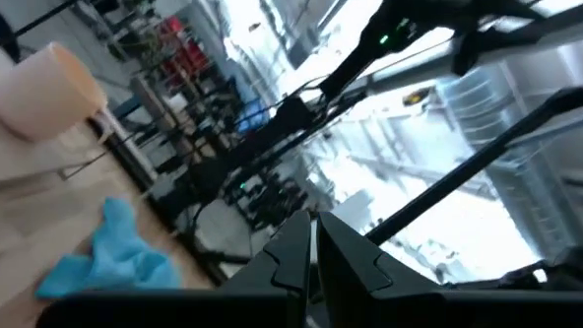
Comparing the surface at (171, 35) and the surface at (512, 168), the smaller distance from the camera belongs to the surface at (512, 168).
The depth at the surface at (539, 165) is 2.7 metres.
The estimated depth of the surface at (156, 197) from the camera is 0.7 metres.
From the lens, the surface at (225, 7) is about 4.7 metres away.
Of the surface at (508, 10) and the surface at (259, 264), the more remote from the camera is the surface at (508, 10).
The direct distance between the surface at (539, 165) and the surface at (171, 35) works out to 4.7 metres.
